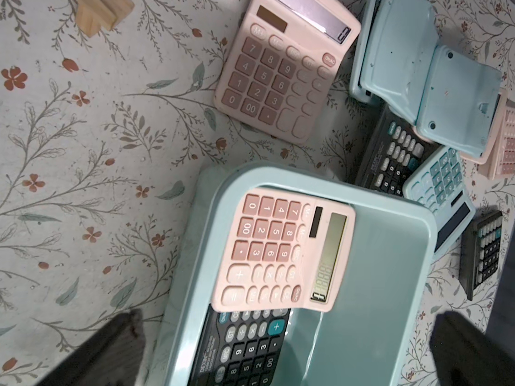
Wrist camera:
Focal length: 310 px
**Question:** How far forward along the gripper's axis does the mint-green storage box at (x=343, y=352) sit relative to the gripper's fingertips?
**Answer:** 0.144 m

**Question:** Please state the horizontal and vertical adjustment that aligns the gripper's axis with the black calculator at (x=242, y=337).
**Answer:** 0.044 m left, 0.233 m down

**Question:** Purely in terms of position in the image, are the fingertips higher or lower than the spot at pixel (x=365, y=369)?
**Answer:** higher

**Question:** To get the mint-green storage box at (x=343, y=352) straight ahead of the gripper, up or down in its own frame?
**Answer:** down

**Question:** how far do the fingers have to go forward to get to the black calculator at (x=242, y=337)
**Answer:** 0.154 m

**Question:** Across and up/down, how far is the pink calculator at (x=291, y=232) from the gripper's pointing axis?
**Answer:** 0.009 m right, 0.124 m down

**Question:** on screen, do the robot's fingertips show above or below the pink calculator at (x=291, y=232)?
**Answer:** below

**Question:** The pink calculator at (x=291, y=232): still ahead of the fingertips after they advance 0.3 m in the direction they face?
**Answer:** no

